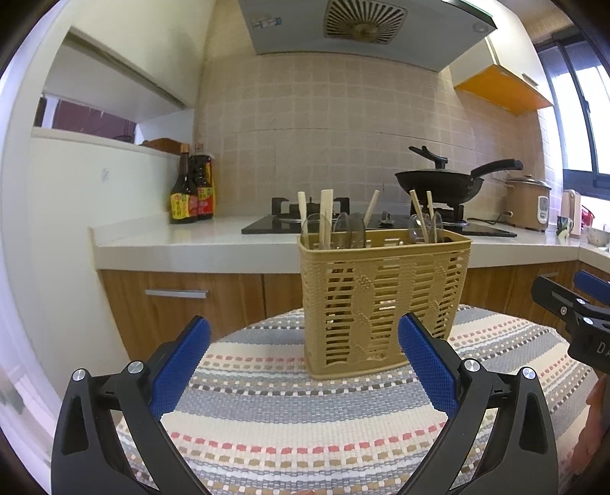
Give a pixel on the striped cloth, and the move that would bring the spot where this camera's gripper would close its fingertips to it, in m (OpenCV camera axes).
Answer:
(305, 419), offset (0.001, 0.118, 0.045)

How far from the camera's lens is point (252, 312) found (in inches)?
16.10

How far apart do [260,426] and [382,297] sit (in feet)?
0.54

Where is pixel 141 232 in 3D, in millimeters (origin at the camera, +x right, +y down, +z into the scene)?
(-462, -56, 546)

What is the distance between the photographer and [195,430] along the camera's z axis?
15.1cm

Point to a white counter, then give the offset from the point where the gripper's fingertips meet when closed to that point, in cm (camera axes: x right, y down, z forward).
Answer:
(191, 243), offset (-19.4, -5.0, 23.8)

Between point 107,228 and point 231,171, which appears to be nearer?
point 107,228

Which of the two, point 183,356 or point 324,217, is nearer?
point 183,356

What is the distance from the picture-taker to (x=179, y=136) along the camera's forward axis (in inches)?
32.39

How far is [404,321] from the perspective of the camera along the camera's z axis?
0.339 feet

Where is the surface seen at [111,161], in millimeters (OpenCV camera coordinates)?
(-477, -226, 400)

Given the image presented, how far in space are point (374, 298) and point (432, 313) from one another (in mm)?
81

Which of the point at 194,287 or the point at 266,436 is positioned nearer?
the point at 266,436

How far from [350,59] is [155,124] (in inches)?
36.89

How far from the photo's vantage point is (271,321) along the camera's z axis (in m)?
0.34

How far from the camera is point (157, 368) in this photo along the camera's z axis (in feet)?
0.21

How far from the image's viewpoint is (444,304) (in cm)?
22.2

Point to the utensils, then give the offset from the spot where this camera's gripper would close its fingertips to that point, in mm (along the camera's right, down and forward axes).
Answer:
(326, 219), offset (23, -70, 118)

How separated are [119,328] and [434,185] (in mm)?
931

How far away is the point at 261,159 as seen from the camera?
35.18 inches

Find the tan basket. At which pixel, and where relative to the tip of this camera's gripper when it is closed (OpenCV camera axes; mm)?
[385,301], offset (76, 11, 76)
